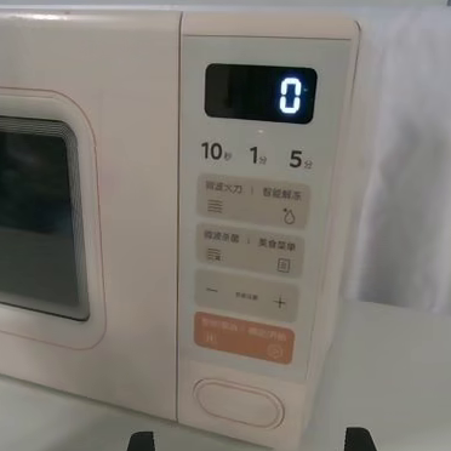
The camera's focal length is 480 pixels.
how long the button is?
0.057 m
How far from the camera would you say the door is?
0.258 m
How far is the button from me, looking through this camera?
0.289 m
